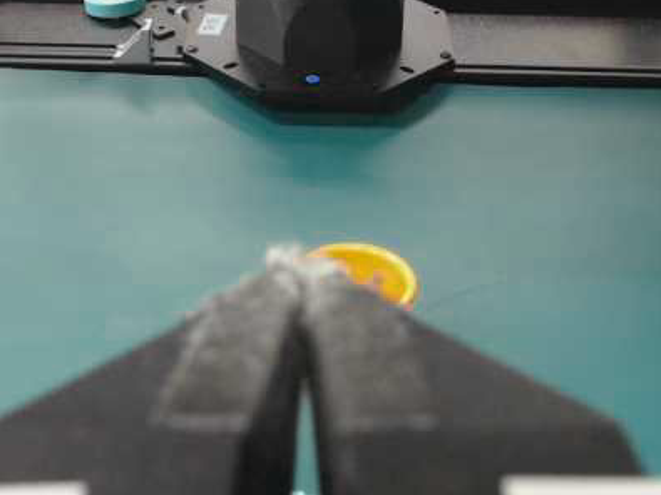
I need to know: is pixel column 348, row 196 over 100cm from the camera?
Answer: no
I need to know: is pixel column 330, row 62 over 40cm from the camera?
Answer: yes
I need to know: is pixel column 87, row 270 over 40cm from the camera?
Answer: yes
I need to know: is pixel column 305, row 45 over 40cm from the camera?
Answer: yes
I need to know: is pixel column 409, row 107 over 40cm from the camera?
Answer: yes
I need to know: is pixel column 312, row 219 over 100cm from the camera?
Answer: no
